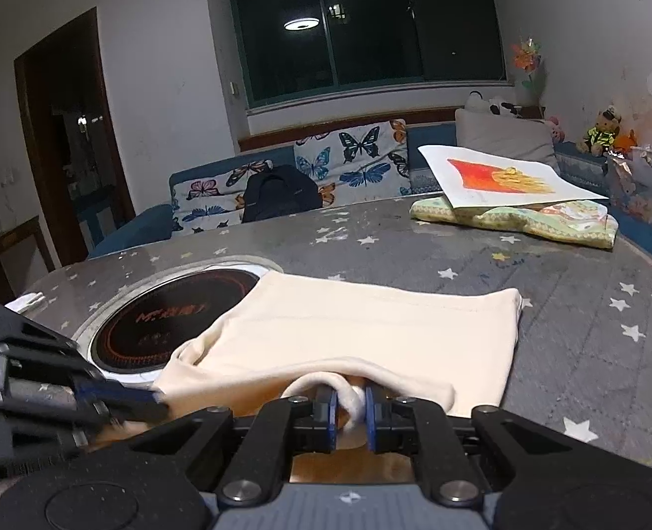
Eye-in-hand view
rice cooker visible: No
distance from camera to the grey star-patterned table seen at <598, 307>: 26.7 cm
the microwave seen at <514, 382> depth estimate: Microwave not visible
pixel <336, 145> ↔ pixel <108, 44> distance: 167.9 cm
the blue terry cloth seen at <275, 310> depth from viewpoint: No blue terry cloth in view
the cream garment seen at <350, 326> depth from viewpoint: 27.6 cm
round black hob pixel: <171, 316>
distant one of pixel <646, 209>, pixel <512, 53>: Pixel <512, 53>
nearer the camera, pixel <555, 444> or the printed white sheet: Pixel <555, 444>
